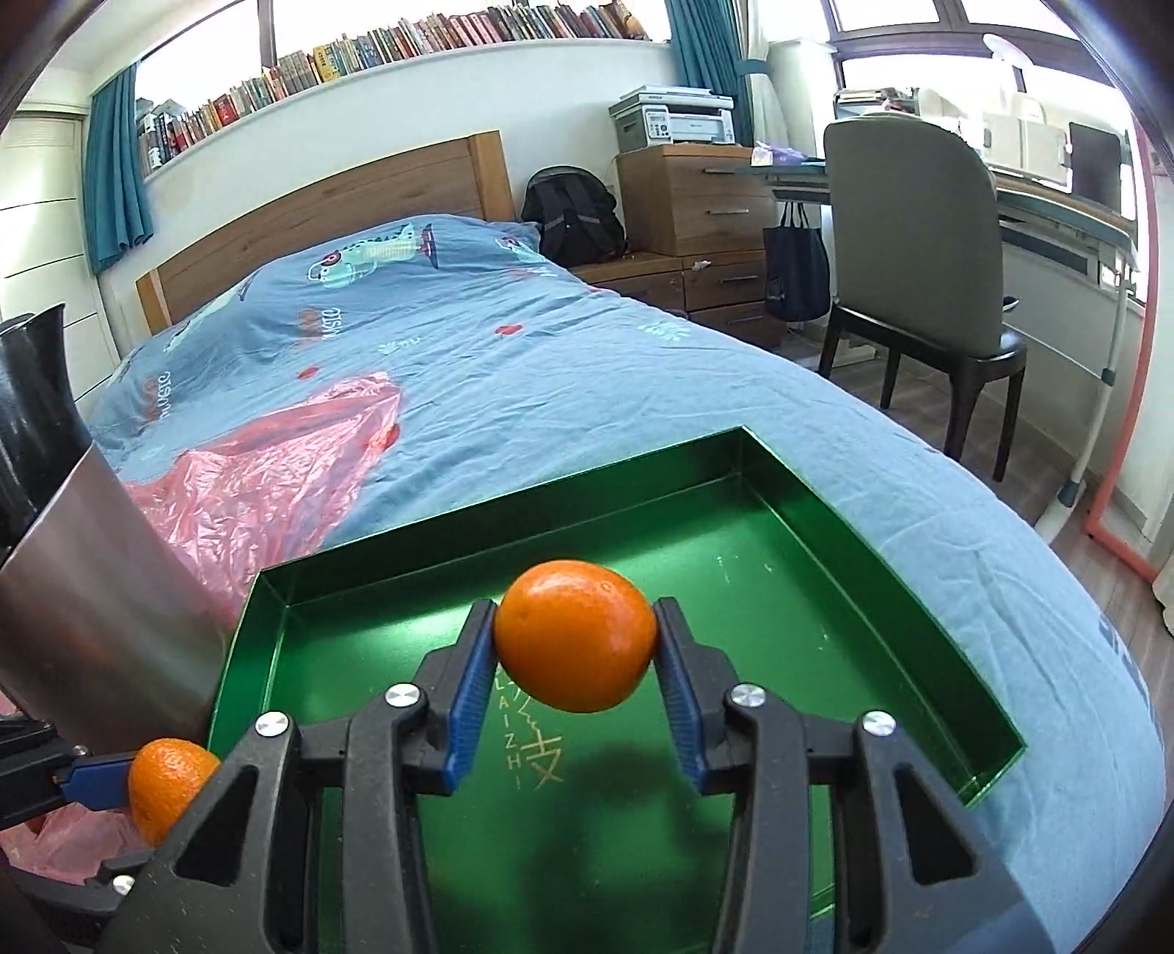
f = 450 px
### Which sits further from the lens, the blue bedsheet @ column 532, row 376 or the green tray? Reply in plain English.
I'd go with the blue bedsheet.

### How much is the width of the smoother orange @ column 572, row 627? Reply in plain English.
That'd be about 1.5 inches.

